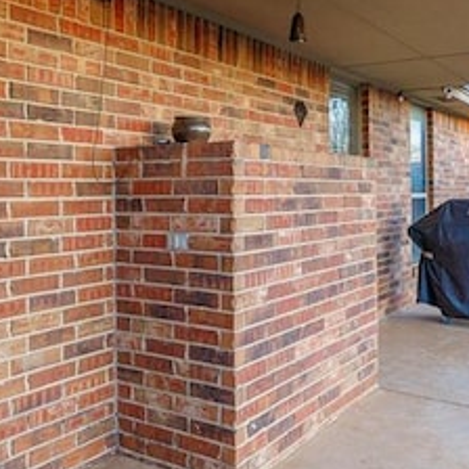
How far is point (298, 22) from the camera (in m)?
3.31
